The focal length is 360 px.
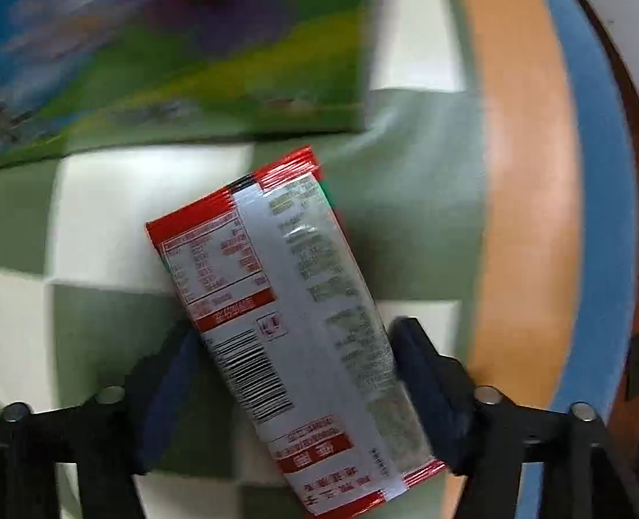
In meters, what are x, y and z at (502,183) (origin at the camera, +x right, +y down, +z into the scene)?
(0.067, -0.026, 0.116)

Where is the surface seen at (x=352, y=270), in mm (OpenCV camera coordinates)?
(10, 4, 110)

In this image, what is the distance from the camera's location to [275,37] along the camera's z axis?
74 millimetres

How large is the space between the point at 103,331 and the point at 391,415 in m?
0.112

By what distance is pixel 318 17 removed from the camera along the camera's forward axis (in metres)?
0.068

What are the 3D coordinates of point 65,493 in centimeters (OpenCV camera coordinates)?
(-12.6, 12.6, 11.8)

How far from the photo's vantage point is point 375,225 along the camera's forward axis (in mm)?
119

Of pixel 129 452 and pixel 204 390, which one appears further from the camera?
pixel 204 390

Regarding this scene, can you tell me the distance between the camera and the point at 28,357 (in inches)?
4.86

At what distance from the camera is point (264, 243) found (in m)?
0.108

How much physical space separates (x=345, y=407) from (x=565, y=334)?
9.6 centimetres

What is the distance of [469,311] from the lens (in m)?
0.119

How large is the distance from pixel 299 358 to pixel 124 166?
9.9cm

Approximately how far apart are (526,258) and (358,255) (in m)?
0.065

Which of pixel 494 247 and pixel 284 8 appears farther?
pixel 494 247

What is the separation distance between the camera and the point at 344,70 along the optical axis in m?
0.089

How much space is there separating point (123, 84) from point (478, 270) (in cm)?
13.3

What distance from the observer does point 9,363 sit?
0.408ft

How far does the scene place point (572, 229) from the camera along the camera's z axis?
11.9 centimetres

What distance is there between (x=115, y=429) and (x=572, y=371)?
0.169 metres

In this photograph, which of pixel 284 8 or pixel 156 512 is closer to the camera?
pixel 284 8
